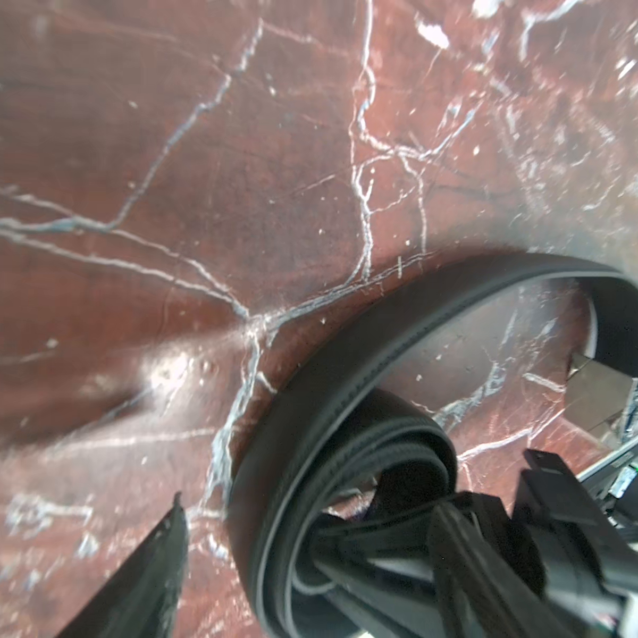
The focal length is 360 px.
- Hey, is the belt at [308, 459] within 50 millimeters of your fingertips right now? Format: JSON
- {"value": true}
